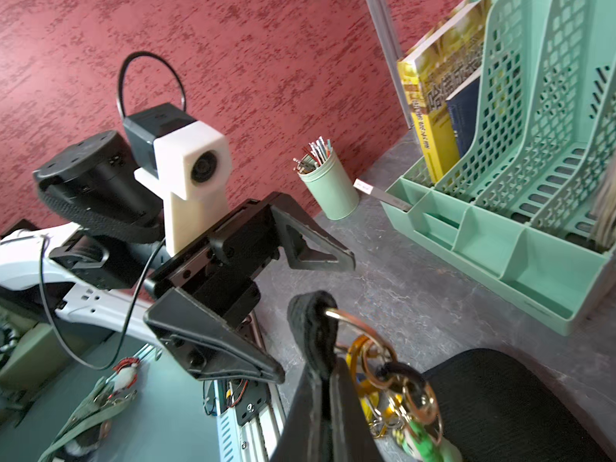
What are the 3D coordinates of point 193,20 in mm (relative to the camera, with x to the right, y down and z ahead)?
(-235, -407, 545)

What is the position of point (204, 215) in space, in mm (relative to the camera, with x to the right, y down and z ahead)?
(-74, -11, 191)

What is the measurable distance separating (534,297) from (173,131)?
1.505ft

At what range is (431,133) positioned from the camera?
451mm

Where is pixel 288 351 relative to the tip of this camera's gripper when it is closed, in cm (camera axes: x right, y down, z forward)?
(-4.4, 17.6, 43.2)

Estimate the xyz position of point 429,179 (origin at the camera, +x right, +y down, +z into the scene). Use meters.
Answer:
(0.266, -0.105, 0.550)

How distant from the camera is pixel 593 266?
0.899 feet

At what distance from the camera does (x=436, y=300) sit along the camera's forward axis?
422 millimetres

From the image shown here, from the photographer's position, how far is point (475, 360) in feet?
1.022

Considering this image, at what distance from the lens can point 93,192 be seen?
0.208m

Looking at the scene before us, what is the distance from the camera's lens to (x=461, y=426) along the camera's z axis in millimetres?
289

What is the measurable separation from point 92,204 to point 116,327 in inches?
10.92

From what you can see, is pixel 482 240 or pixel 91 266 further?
pixel 482 240

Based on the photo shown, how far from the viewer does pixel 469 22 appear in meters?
0.389

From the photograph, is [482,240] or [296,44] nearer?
[482,240]

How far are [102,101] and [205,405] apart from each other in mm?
616

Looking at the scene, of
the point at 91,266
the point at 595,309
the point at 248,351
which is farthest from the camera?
the point at 595,309

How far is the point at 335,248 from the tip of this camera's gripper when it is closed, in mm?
99

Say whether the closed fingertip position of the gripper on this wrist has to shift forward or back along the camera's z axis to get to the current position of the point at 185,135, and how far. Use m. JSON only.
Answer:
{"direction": "forward", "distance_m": 0.044}

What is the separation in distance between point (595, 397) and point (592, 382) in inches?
0.54

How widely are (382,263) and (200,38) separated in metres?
0.589

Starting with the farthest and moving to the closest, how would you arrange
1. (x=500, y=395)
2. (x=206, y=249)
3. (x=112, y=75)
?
(x=112, y=75) → (x=500, y=395) → (x=206, y=249)

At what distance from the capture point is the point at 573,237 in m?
0.359

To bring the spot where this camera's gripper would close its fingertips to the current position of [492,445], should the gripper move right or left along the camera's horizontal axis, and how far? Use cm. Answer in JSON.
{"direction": "right", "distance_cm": 19.1}

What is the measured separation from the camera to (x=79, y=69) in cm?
51.7

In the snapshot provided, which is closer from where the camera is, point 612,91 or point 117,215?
point 117,215

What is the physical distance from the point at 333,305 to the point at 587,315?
40.8 cm
